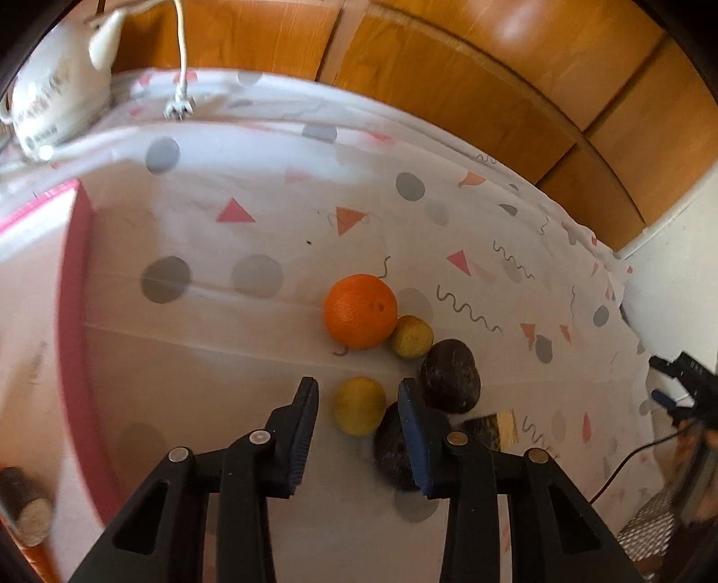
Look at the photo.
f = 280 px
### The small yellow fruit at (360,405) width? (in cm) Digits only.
2.5

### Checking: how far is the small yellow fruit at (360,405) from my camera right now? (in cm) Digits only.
12.1

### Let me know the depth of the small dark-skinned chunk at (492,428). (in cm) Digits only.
13.2

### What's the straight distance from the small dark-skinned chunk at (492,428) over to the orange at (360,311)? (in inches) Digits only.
3.9

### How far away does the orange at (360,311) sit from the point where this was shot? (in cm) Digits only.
13.1

